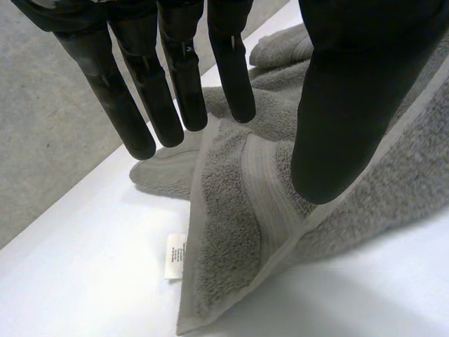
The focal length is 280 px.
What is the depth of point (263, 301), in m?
0.299
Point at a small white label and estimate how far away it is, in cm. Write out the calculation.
Location: (176, 256)
Edges: (172, 279), (177, 234)
Span in pixels = √((177 - 172)² + (279 - 234)²) = 45 px
Real span ≈ 6.4 cm
Depth = focal length × real span / span in pixels = 280 × 6.4 / 45 = 39.8 cm
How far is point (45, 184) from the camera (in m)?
0.594
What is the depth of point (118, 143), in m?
0.666
